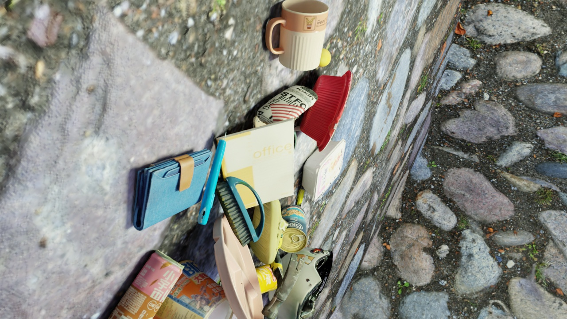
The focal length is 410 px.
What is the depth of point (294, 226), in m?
1.006
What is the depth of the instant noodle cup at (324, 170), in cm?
116.6
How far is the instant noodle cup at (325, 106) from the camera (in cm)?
91.5
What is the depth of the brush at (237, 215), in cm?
76.7
